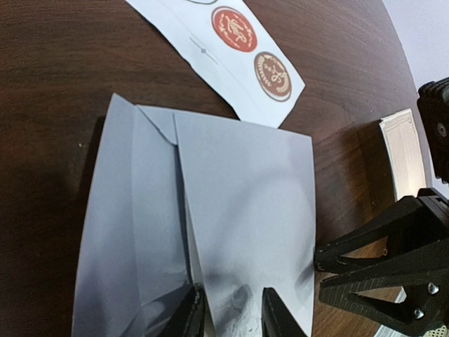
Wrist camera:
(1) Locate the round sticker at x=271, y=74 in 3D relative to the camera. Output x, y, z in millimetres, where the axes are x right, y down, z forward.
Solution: (24, -60, 129)
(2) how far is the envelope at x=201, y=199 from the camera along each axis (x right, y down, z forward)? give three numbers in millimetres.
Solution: (-12, 10, 97)
